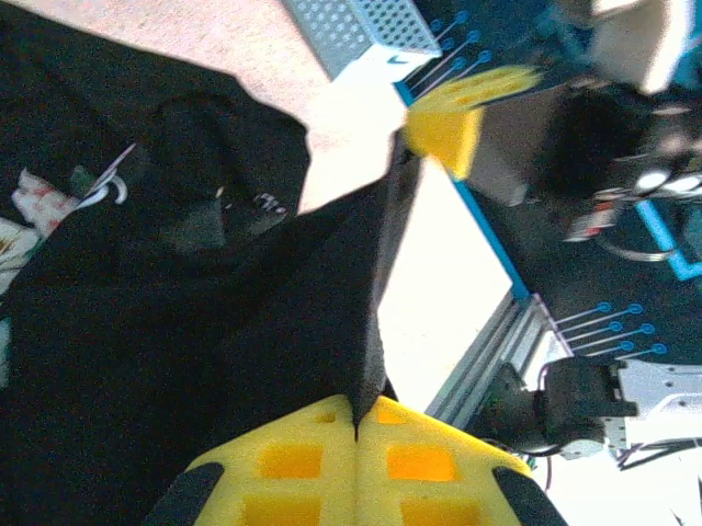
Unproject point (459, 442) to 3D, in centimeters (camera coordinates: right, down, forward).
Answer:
(1.8, 3.0, 7.0)

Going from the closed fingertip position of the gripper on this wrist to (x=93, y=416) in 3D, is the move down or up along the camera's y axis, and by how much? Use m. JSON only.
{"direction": "down", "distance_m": 0.041}

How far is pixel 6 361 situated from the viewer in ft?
0.644

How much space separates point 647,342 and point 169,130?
2.384ft

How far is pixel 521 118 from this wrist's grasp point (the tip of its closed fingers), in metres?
0.159

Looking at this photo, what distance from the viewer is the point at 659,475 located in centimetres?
79.0

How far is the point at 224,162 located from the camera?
356mm

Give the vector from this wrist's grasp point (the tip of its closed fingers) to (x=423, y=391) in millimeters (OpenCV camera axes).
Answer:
(74, 100, 348)

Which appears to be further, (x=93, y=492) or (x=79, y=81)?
(x=79, y=81)

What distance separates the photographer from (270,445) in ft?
0.231

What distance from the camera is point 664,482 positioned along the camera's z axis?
2.583 ft

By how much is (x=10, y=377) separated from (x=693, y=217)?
740 mm

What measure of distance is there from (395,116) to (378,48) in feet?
0.467

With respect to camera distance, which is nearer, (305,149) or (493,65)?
(305,149)

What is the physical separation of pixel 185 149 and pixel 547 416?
1.369 feet

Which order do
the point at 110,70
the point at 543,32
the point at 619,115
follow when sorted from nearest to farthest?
1. the point at 619,115
2. the point at 110,70
3. the point at 543,32

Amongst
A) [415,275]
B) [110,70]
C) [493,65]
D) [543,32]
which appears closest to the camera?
[110,70]

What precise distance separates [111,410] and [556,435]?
15.36 inches

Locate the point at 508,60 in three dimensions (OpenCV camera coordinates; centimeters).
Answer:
(24.0, -30.8, 64.7)

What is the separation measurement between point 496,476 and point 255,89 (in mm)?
469

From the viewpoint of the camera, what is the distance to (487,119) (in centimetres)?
19.1

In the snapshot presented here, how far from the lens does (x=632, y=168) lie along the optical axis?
182 millimetres

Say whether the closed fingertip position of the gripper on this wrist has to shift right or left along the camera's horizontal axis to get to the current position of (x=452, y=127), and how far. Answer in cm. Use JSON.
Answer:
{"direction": "right", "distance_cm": 4.6}

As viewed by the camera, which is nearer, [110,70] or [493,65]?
[110,70]

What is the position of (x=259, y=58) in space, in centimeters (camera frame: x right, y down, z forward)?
(-10.5, -23.4, 48.7)

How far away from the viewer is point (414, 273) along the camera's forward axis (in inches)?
20.34

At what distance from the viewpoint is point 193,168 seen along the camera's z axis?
33.3 centimetres
